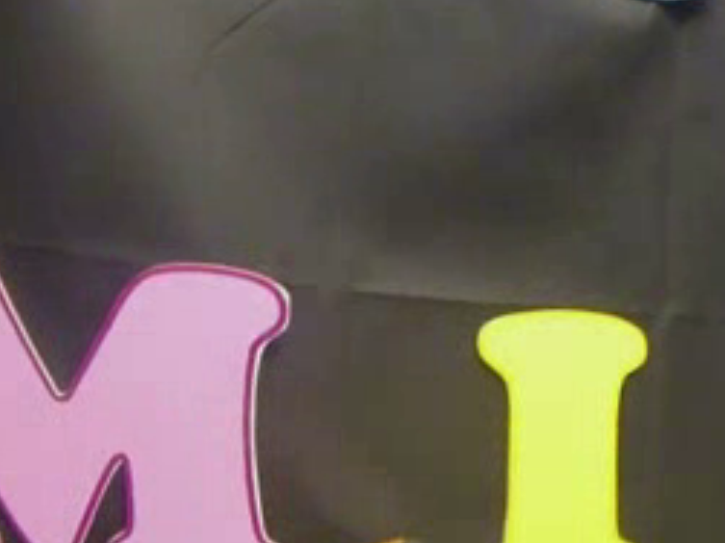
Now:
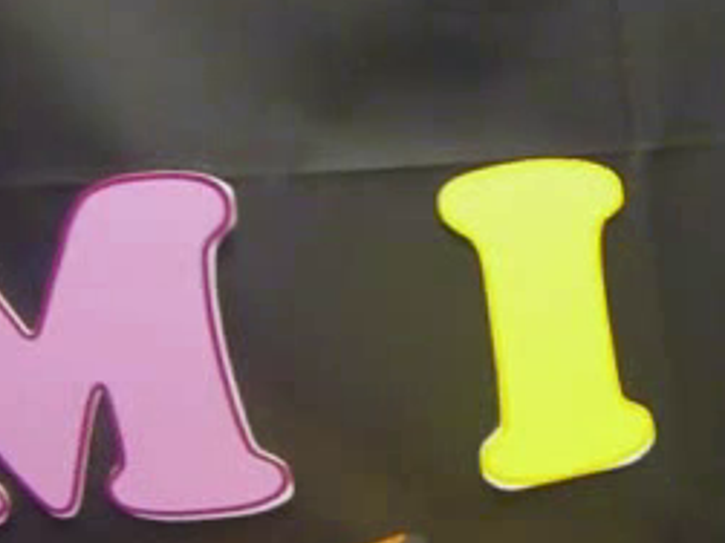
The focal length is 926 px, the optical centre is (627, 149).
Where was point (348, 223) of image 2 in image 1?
[390, 345]
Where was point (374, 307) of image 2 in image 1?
[401, 425]
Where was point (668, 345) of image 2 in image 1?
[665, 494]
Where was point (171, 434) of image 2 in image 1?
[183, 512]
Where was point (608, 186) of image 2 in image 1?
[634, 343]
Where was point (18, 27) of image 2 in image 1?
[103, 97]
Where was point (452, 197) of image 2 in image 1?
[491, 335]
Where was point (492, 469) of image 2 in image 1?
out of view
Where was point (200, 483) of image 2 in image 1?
out of view
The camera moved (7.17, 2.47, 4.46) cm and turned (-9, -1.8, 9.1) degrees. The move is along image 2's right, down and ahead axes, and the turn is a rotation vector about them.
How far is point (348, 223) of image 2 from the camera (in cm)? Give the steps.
Same point in image 1: (390, 345)
Lens distortion: too large to triangulate
Estimated depth ≈ 73.0 cm
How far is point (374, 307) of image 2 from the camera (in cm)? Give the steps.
Same point in image 1: (401, 425)
Lens distortion: too large to triangulate
Estimated depth ≈ 73.0 cm
